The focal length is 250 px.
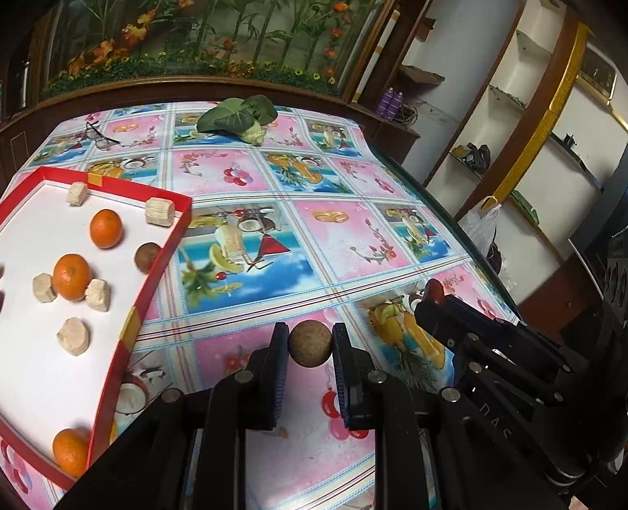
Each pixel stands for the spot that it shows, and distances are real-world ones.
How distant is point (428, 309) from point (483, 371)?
0.204 feet

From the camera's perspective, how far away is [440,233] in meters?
0.39

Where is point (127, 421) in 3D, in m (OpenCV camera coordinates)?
(-0.111, 0.098, 0.088)

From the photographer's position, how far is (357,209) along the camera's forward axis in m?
0.33

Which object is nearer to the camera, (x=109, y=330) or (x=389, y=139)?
(x=109, y=330)

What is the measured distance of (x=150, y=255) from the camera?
0.494 feet

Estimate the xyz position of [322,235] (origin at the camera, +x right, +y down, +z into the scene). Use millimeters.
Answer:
(10, -21, 266)

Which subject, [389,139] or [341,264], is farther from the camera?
[389,139]

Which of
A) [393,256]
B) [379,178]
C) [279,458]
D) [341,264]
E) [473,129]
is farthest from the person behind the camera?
[473,129]

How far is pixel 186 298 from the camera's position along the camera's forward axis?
163mm

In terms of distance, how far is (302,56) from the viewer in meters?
0.98

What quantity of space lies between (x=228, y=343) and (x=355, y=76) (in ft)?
4.80

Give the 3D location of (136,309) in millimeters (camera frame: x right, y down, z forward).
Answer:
(-109, 32, 120)

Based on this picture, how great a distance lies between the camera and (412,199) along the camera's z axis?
1.457ft

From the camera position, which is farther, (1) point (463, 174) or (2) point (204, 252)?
(1) point (463, 174)

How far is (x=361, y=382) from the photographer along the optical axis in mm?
74

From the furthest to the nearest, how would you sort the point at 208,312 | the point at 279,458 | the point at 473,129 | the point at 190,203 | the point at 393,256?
1. the point at 473,129
2. the point at 393,256
3. the point at 190,203
4. the point at 208,312
5. the point at 279,458

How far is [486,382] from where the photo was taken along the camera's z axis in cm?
7.0

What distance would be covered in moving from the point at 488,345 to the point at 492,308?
24.7 cm

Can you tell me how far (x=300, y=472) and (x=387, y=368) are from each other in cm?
10.9

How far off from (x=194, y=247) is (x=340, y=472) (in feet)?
0.68

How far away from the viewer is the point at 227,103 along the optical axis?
1.140ft

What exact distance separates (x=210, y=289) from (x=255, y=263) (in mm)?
48
